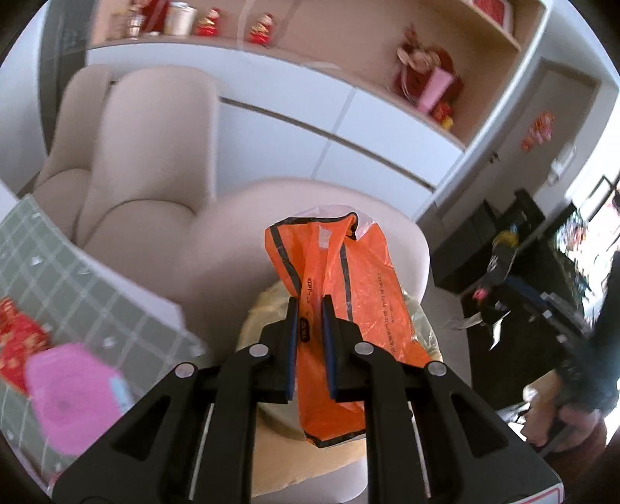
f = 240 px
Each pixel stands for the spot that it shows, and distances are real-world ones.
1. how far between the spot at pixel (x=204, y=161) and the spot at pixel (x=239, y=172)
9.1 inches
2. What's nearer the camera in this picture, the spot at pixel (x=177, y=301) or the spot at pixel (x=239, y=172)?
the spot at pixel (x=177, y=301)
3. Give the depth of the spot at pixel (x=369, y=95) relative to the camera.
22.8 inches
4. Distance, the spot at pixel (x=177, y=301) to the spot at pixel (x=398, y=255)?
11.7 inches
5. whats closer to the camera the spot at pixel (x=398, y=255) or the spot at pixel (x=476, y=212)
the spot at pixel (x=398, y=255)
